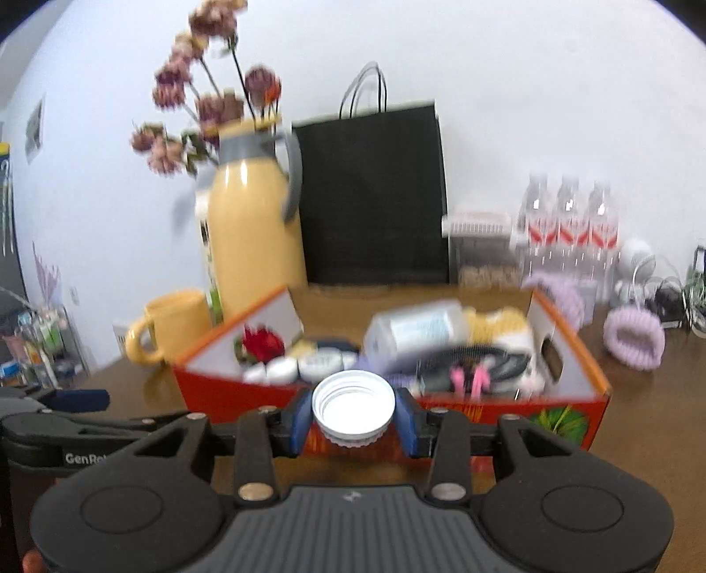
please estimate depth for the point at (200, 76)
Give it in millimeters.
Looks like 591 millimeters.
Estimate how far from the lens the point at (159, 353) is. Give it in millimeters.
390 millimeters or so.
How much farther off is the point at (318, 300) than the point at (632, 323)? Give it in millimeters.
Around 152 millimeters, I think.
Range to the point at (585, 185)? Give it in millimeters.
About 445 millimeters from the camera.
